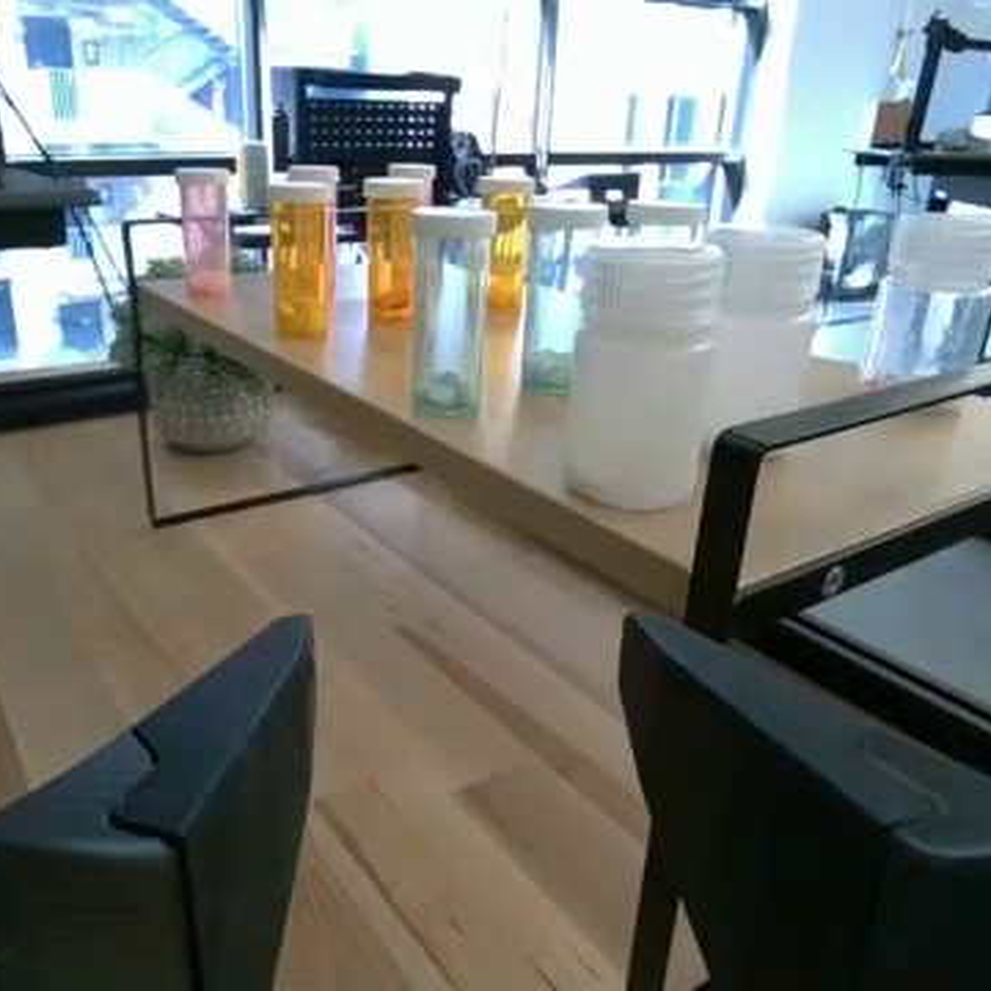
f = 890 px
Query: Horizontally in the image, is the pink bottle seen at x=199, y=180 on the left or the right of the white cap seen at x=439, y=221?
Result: Left.
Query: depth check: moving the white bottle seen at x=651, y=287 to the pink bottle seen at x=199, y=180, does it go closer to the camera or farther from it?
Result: Farther.
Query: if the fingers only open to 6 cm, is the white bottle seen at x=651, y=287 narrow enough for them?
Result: Yes.
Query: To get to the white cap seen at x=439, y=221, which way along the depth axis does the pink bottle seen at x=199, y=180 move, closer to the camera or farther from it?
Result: Closer.
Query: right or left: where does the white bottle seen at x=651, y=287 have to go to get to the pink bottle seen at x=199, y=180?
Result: Left.
